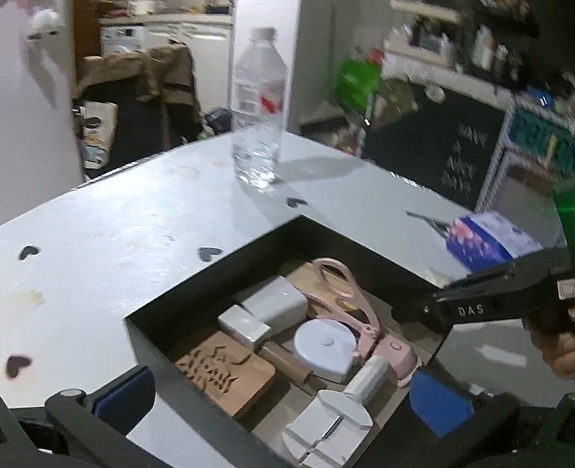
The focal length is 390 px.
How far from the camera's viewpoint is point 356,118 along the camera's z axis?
1.96 meters

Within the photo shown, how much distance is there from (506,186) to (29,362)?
155.4cm

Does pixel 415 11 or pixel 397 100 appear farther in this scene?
pixel 397 100

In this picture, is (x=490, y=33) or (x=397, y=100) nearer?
(x=490, y=33)

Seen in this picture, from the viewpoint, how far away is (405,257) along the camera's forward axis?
1.469 feet

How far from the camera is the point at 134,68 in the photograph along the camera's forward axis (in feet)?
3.65

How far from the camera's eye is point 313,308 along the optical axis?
341 millimetres

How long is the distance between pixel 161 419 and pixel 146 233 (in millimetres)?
243

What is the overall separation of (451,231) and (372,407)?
0.867 feet

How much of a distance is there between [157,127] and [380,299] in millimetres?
1118

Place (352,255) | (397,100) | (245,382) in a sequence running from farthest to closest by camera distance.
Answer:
(397,100) > (352,255) > (245,382)

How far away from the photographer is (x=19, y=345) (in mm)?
281

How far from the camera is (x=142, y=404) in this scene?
0.11m

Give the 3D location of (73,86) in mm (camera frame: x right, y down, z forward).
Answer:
(-682, -494, 1051)

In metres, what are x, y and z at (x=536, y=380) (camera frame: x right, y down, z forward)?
(0.248, 0.136, 0.304)

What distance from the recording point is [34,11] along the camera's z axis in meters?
0.81

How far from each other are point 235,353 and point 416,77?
1568 millimetres

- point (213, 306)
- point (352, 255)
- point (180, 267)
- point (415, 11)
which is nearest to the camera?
point (213, 306)

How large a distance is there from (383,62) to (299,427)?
169.3 cm

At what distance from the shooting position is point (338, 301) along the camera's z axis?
33.6 cm

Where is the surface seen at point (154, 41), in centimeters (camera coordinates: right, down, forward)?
(-88.7, -133.1, 229.4)

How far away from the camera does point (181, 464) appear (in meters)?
0.22

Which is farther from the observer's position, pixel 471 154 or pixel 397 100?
pixel 397 100
